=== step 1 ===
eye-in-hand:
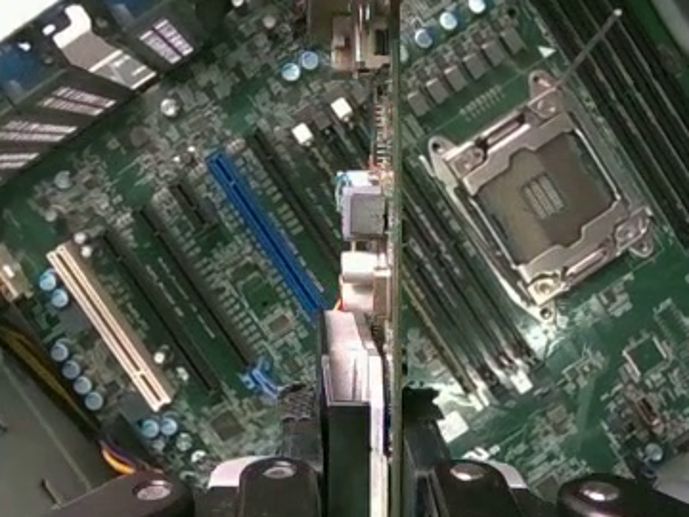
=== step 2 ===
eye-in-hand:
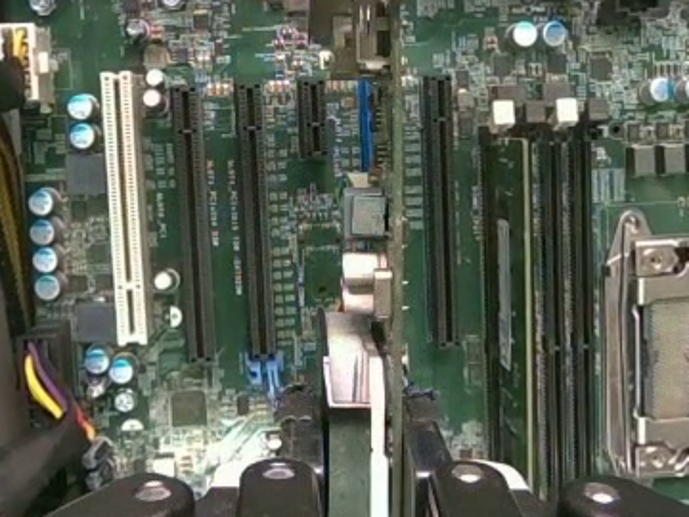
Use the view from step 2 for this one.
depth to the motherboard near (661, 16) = 25cm
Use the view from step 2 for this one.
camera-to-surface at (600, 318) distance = 26cm
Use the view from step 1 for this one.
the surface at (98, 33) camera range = 23cm
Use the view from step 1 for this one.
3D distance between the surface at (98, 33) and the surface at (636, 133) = 25cm
